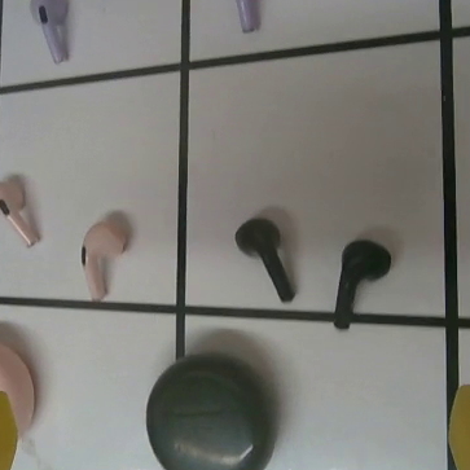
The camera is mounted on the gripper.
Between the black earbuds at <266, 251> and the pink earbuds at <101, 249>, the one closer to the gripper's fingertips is the black earbuds.
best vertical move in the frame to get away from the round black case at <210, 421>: up
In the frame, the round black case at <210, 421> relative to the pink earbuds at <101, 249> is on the right.
